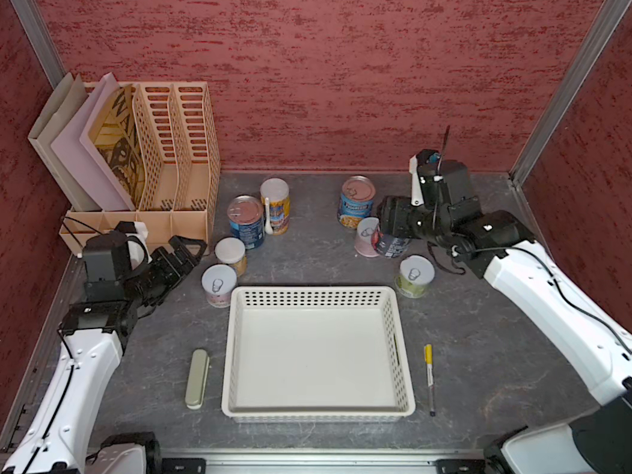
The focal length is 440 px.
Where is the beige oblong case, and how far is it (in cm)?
(200, 360), 85.7 cm
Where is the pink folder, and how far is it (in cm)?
(77, 147), 88.1 cm
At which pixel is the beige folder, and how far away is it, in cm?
(70, 95), 95.7 cm
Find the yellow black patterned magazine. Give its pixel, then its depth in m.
(118, 133), 1.019 m
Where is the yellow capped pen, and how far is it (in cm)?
(429, 349), 89.9 cm
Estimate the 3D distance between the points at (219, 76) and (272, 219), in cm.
35.9
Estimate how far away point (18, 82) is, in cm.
89.6
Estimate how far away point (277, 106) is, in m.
1.10
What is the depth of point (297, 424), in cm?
81.8
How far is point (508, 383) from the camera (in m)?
0.86
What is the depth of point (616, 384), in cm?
42.3
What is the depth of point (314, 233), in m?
1.11
